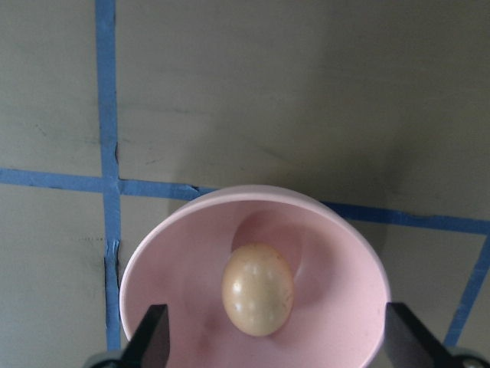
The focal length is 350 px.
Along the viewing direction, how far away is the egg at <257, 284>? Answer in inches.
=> 8
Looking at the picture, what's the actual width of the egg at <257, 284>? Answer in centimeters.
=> 4
